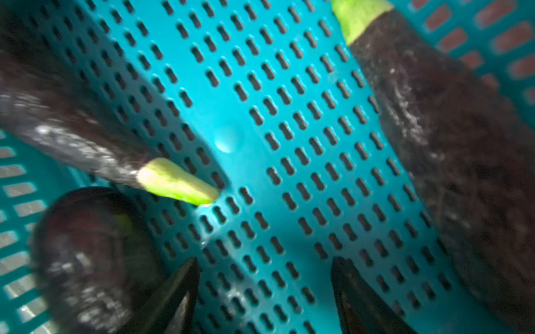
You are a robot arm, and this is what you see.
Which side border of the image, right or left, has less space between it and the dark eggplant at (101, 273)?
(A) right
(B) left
(B) left
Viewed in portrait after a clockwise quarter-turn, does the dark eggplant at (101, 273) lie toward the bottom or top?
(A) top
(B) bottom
(A) top
